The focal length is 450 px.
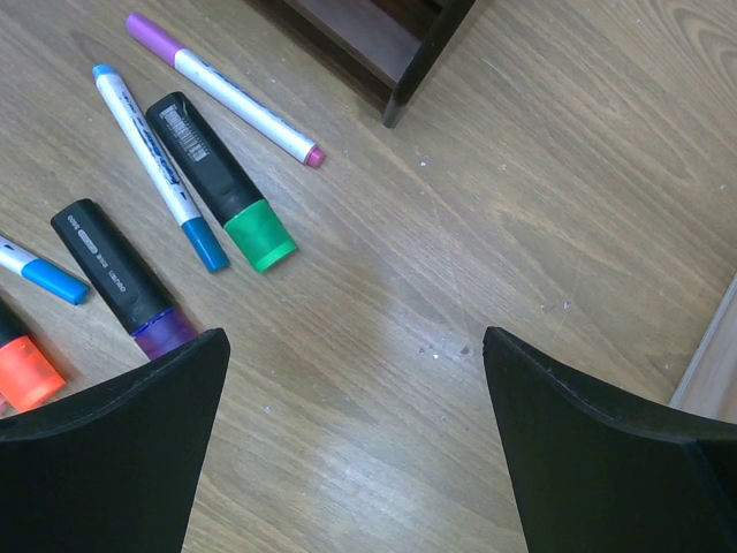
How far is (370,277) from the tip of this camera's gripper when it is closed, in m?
0.118

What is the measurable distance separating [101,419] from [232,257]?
0.180 metres

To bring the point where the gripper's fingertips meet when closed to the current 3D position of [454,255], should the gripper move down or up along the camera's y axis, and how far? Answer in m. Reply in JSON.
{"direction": "up", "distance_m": 0.034}

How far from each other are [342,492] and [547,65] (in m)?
0.285

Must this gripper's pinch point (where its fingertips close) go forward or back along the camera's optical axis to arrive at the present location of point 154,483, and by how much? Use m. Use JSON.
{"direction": "back", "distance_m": 0.049}

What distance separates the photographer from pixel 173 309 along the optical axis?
0.799 feet

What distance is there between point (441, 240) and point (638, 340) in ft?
0.470

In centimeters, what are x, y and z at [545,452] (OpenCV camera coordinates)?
(3.7, 3.7, 9.6)

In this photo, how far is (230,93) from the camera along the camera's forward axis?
24.4 cm

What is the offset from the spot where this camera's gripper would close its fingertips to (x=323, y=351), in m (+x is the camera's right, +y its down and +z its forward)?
(-0.022, 0.023, 0.114)

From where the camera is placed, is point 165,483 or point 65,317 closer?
point 165,483

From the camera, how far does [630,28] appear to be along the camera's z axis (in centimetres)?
27.6

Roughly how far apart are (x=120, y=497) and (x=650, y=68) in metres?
0.341

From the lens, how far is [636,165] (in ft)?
0.919

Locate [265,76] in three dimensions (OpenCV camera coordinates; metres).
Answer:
(-0.060, -0.114, 0.253)

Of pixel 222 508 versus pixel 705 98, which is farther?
pixel 705 98

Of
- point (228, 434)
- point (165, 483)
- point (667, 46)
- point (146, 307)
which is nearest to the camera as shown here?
point (165, 483)

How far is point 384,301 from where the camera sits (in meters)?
0.266

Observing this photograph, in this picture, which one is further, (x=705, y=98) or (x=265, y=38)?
(x=705, y=98)

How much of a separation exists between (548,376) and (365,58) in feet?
0.716

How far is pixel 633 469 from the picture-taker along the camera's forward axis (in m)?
0.063

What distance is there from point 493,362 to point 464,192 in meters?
0.154

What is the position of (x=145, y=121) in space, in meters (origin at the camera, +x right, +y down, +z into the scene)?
(-0.123, -0.086, 0.244)

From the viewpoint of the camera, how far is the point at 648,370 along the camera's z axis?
286mm

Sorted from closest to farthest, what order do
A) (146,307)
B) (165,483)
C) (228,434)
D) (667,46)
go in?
(165,483) < (146,307) < (228,434) < (667,46)

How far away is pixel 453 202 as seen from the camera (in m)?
0.268

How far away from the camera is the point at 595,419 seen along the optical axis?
0.243ft
